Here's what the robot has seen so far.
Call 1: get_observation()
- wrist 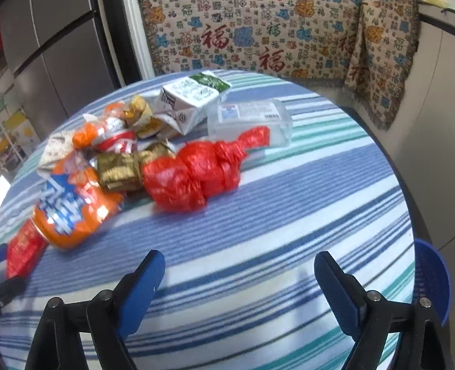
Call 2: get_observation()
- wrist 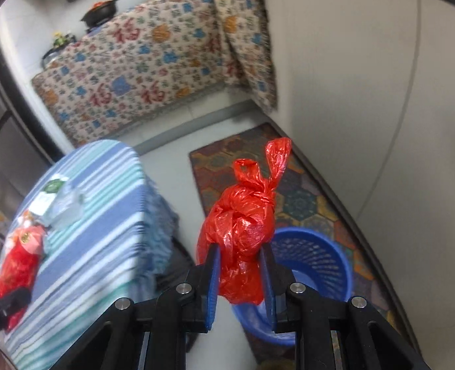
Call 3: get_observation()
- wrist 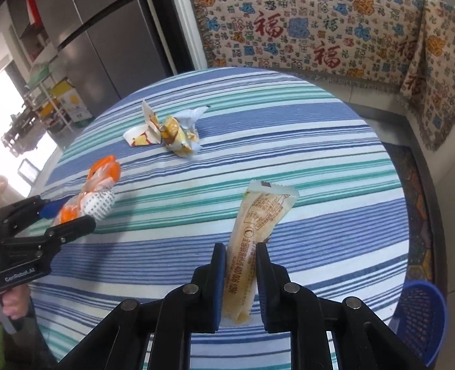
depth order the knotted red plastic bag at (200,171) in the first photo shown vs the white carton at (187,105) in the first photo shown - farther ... the white carton
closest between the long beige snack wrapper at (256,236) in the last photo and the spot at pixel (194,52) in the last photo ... the long beige snack wrapper at (256,236) in the last photo
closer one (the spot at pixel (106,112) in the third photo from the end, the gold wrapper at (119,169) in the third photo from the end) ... the gold wrapper at (119,169) in the third photo from the end
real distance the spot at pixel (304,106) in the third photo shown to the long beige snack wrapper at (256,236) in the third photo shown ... 27 cm
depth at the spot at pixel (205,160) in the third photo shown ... 26 cm
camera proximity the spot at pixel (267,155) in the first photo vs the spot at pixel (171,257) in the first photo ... the spot at pixel (171,257) in the first photo
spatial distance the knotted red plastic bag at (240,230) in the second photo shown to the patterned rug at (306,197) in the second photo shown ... 71 cm
